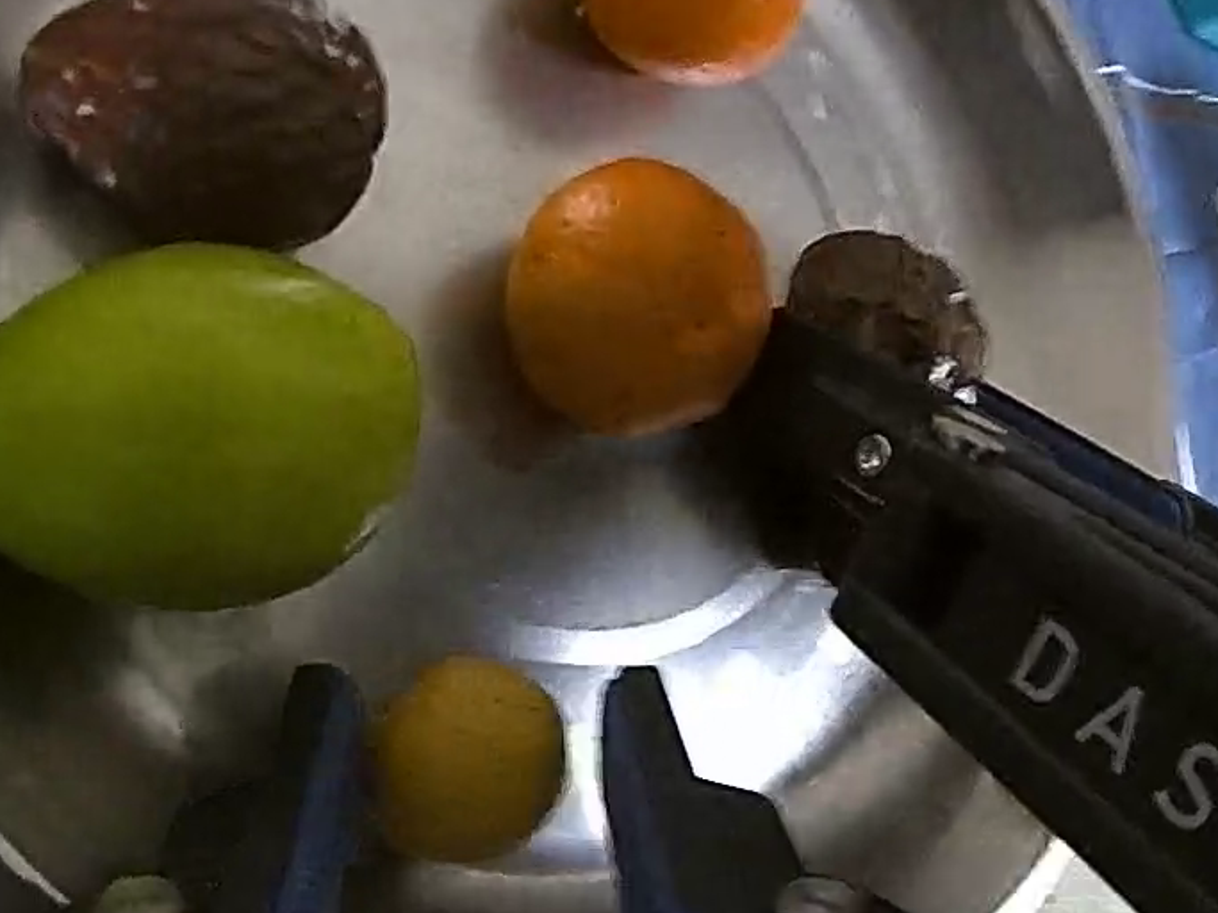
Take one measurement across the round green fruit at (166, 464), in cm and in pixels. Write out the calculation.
Real size ~ 3.6 cm
Endpoints: (152, 604), (190, 244)
Size in the image = sqrt((190 - 152)**2 + (604 - 244)**2) = 362 px
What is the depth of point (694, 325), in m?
0.131
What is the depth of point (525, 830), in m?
0.117
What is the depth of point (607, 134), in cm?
16.8
